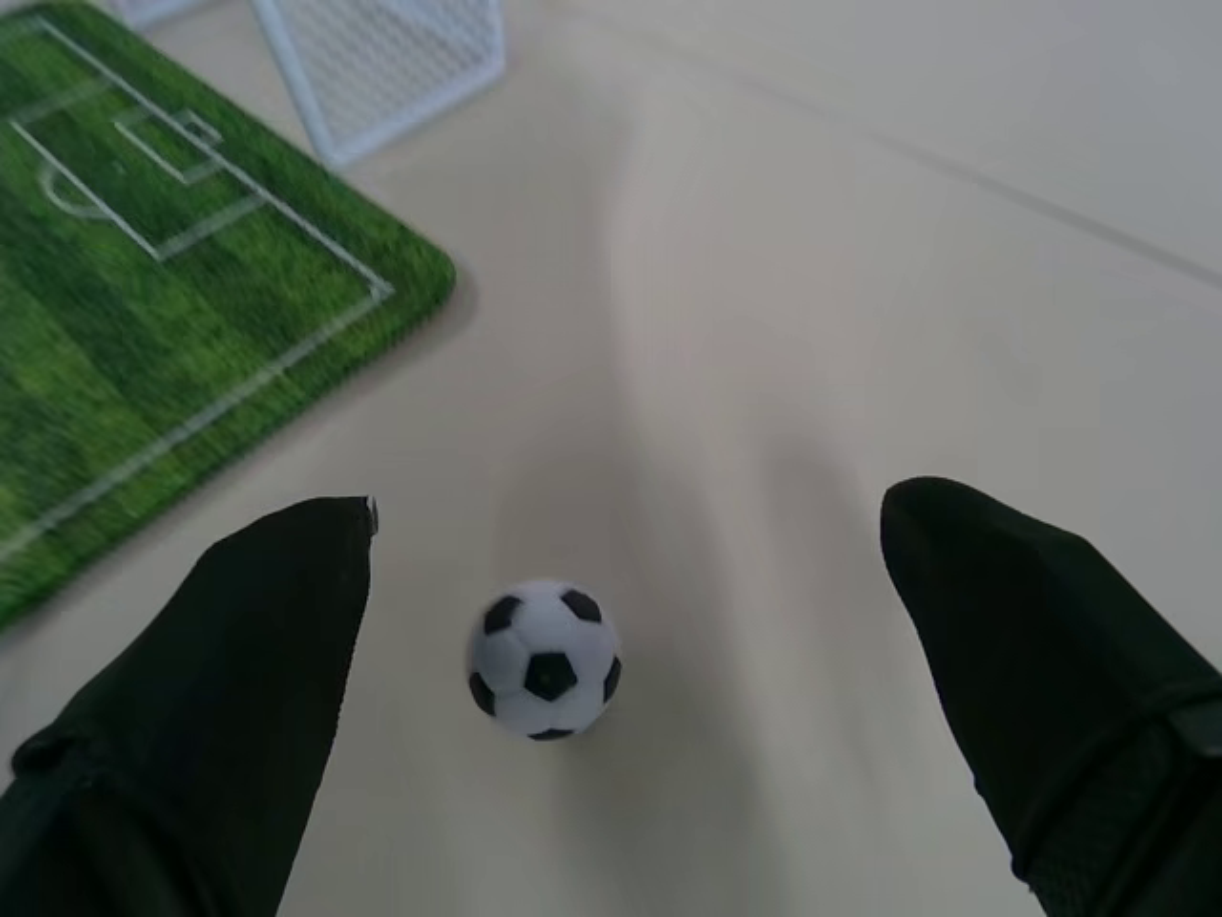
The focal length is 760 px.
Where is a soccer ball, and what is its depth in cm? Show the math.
Location: (545, 644)
Edge pixels: (499, 723), (589, 597)
Span in pixels = sqrt((589 - 499)^2 + (723 - 597)^2) = 155 px
Physical span ≈ 2.3 cm
Depth = focal length * physical span / span in pixels = 760 * 2.3 / 155 = 11.3 cm
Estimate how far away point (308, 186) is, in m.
0.197
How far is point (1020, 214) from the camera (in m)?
0.191
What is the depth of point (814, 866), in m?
0.110
